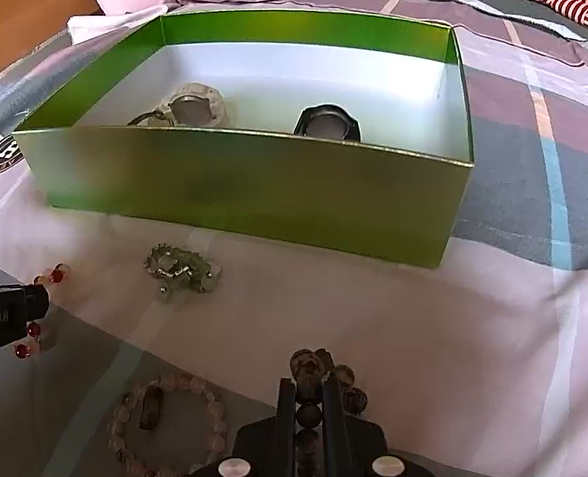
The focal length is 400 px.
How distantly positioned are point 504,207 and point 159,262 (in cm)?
21.6

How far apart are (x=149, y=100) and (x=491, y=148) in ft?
1.00

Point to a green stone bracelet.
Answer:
(182,270)

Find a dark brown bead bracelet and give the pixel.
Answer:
[324,367]

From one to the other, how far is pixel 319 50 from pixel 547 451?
33.8 cm

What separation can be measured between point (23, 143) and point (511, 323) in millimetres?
310

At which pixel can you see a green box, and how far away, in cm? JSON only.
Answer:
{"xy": [253, 199], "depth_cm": 20.5}

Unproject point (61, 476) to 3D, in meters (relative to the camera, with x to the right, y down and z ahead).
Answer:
(-0.111, 0.106, 0.139)

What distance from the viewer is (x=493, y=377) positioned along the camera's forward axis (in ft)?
0.53

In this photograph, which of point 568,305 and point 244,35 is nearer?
point 568,305

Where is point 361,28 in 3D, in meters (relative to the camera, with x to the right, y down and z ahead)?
(0.054, -0.180, 0.302)

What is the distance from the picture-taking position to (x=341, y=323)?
0.19 m

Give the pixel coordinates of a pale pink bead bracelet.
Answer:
(169, 438)

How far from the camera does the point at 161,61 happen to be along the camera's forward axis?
35.4 cm

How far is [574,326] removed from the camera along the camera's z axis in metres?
0.17

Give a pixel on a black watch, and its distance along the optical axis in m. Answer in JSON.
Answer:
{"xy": [327, 125], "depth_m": 0.260}

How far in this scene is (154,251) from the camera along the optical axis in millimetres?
221

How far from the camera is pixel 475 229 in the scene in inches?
8.82

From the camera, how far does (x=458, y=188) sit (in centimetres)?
16.4

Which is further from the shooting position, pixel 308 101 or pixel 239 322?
pixel 308 101

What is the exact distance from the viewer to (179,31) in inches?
13.47

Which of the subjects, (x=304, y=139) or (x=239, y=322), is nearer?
(x=304, y=139)

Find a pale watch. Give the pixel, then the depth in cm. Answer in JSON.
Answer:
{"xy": [198, 105], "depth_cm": 28.3}
